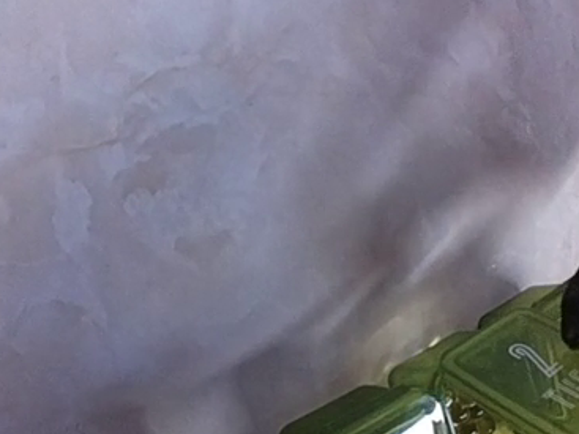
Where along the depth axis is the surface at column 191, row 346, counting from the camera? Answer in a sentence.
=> The z-distance from the camera to the surface at column 191, row 346 is 10.8 centimetres.
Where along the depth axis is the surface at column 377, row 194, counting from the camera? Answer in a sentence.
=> The z-distance from the camera to the surface at column 377, row 194 is 13.2 centimetres.
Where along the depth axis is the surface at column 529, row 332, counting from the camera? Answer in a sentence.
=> The z-distance from the camera to the surface at column 529, row 332 is 11.7 centimetres.
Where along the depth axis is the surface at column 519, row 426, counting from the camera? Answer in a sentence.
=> The z-distance from the camera to the surface at column 519, row 426 is 10.0 centimetres.
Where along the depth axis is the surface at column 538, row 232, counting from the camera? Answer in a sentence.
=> The z-distance from the camera to the surface at column 538, row 232 is 15.5 centimetres.
